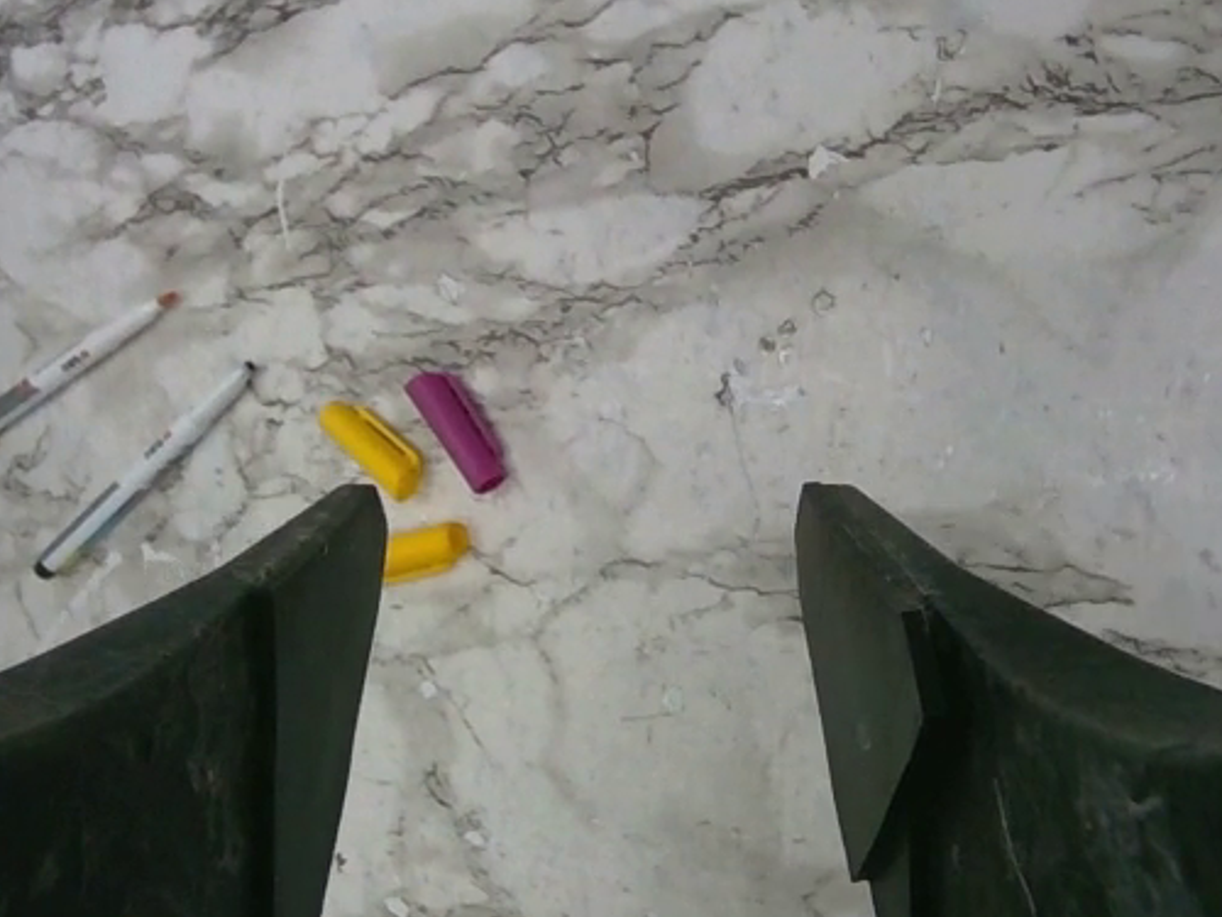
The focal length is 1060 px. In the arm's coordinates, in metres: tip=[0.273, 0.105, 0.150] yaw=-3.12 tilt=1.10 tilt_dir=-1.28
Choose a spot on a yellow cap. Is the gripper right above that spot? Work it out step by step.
Yellow cap: at (384, 453)
Where the gripper would land: (861, 517)
Offset right in the image ≈ -0.147 m
Offset up in the image ≈ 0.022 m
Image right, in the arm's axes = (cos(yaw), sin(yaw)) = (cos(-3.12), sin(-3.12)) = (-1.000, -0.022)
Image up, in the arm's axes = (-sin(yaw), cos(yaw)) = (0.022, -1.000)
Move = offset right × image right + offset up × image up = -0.147 × (-1.000, -0.022) + 0.022 × (0.022, -1.000) = (0.147, -0.019) m
Target = tip + move = (0.273, 0.105) + (0.147, -0.019) = (0.420, 0.086) m
Length of the move = √(0.147² + (-0.019)²) = 0.148 m
Lined up (within 0.02 m)? 0.148 ≥ 0.02, so no
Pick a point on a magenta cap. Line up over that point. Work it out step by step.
Magenta cap: at (441, 402)
Where the gripper would land: (861, 517)
Offset right in the image ≈ -0.124 m
Offset up in the image ≈ 0.037 m
Image right, in the arm's axes = (cos(yaw), sin(yaw)) = (cos(-3.12), sin(-3.12)) = (-1.000, -0.022)
Image up, in the arm's axes = (-sin(yaw), cos(yaw)) = (0.022, -1.000)
Move = offset right × image right + offset up × image up = -0.124 × (-1.000, -0.022) + 0.037 × (0.022, -1.000) = (0.125, -0.034) m
Target = tip + move = (0.273, 0.105) + (0.125, -0.034) = (0.398, 0.071) m
Length of the move = √(0.125² + (-0.034)²) = 0.130 m
Lined up to begin with (within 0.02 m)? 0.130 ≥ 0.02, so no
